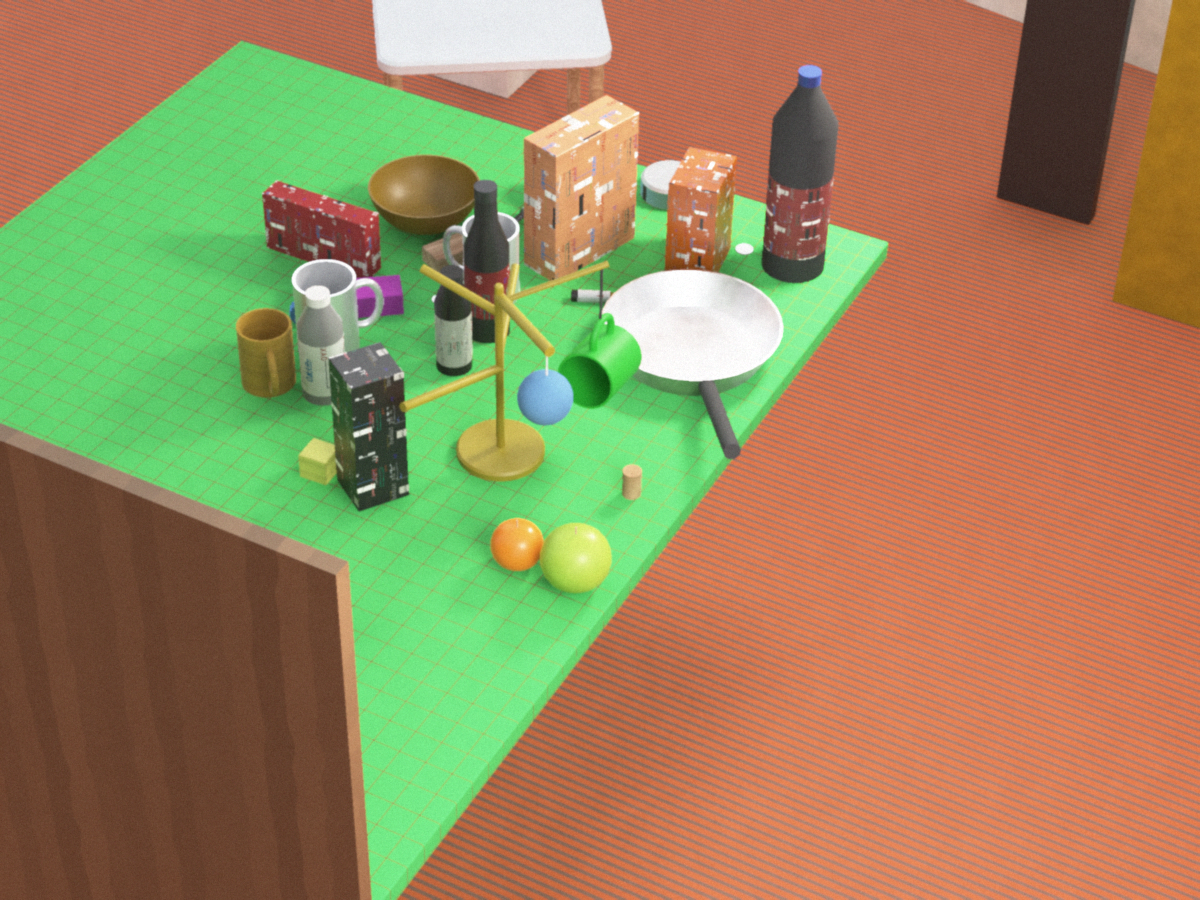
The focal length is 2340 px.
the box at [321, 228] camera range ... 3.20 metres
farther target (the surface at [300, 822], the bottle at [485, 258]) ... The bottle at [485, 258]
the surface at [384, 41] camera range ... 4.40 metres
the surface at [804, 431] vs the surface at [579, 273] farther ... The surface at [804, 431]
